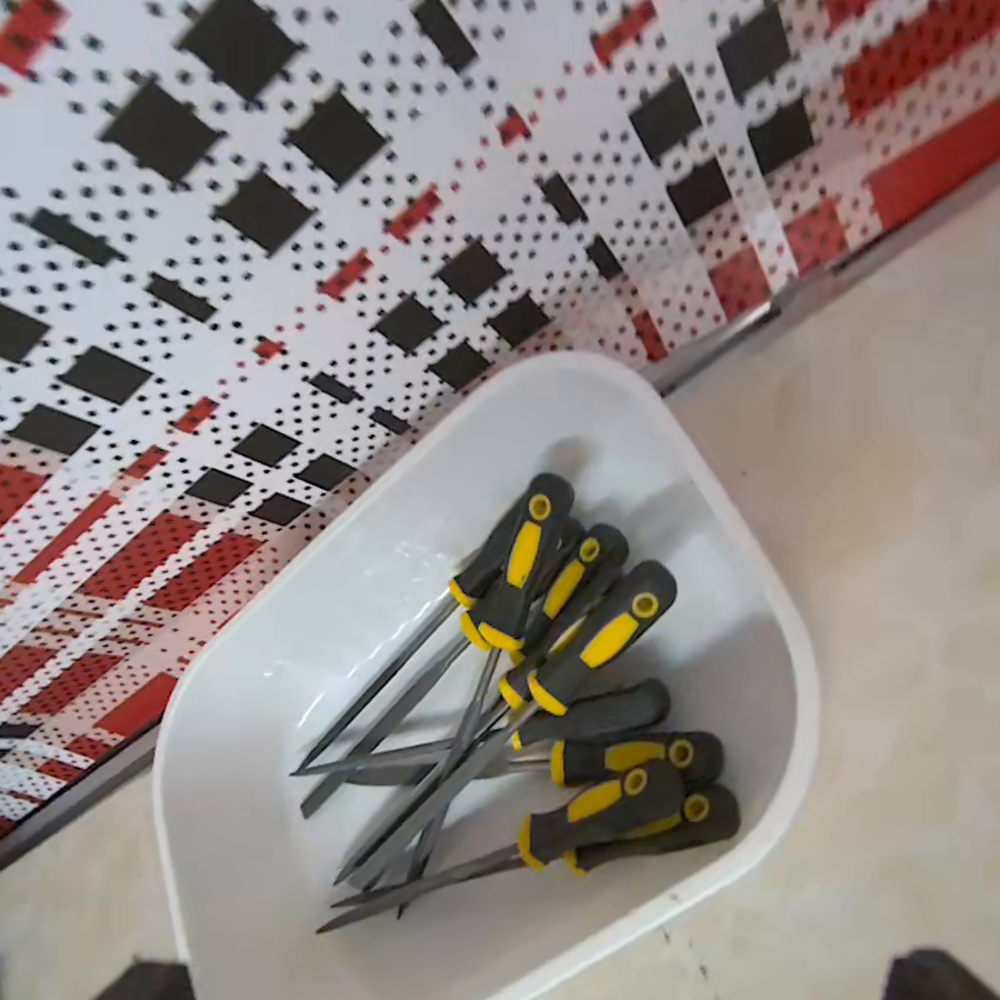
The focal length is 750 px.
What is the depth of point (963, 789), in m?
0.223
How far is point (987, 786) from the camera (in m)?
0.220
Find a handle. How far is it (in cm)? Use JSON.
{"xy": [645, 595], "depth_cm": 25.4}
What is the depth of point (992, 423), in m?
0.242
